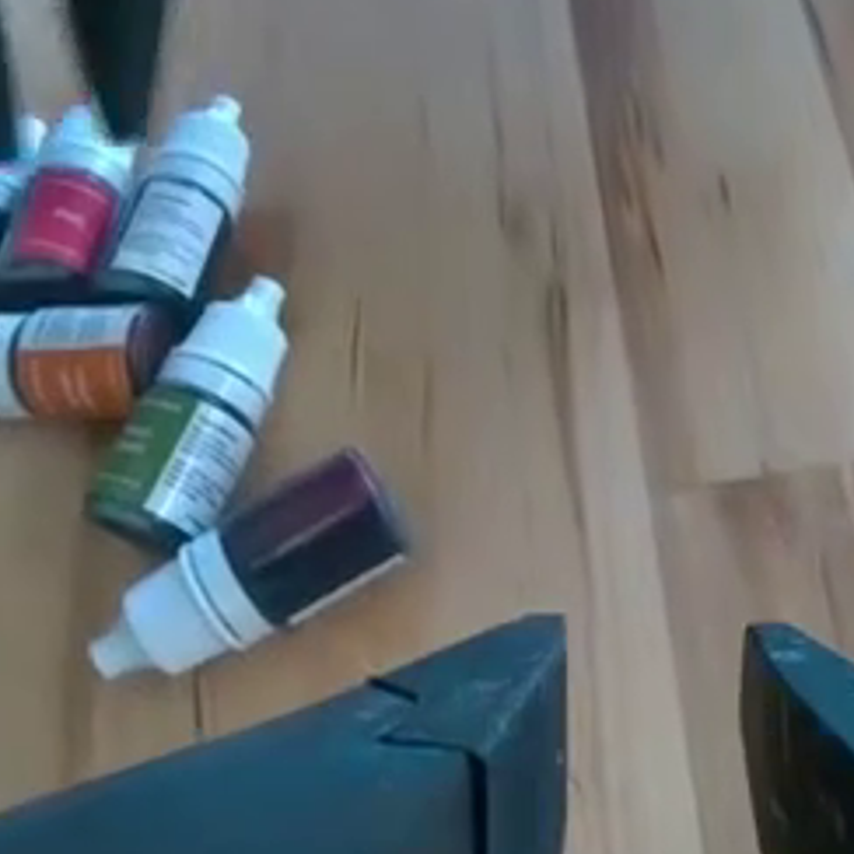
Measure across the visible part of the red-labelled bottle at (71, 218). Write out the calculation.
Real span ≈ 1.6 cm
Edge pixels: (24, 199), (108, 234)
Apparent span = sqrt((108 - 24)^2 + (234 - 199)^2) = 91 px
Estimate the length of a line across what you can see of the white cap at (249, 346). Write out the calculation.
Real span ≈ 1.4 cm
Edge pixels: (201, 322), (283, 363)
Apparent span = sqrt((283 - 201)^2 + (363 - 322)^2) = 92 px
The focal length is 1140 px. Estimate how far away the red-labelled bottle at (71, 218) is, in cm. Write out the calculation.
Distance from the camera = focal length * real span / apparent span = 1140 * 1.6 / 91 = 20.0 cm
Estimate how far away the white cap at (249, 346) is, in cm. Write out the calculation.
Distance from the camera = focal length * real span / apparent span = 1140 * 1.4 / 92 = 17.3 cm
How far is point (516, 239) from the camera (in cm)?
20.4
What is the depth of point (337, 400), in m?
0.194
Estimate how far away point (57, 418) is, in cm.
19.1
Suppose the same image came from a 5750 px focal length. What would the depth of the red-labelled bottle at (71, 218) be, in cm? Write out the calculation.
Distance from the camera = focal length * real span / apparent span = 5750 * 1.6 / 91 = 101.1 cm
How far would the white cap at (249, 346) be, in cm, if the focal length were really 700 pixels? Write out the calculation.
Distance from the camera = focal length * real span / apparent span = 700 * 1.4 / 92 = 10.7 cm
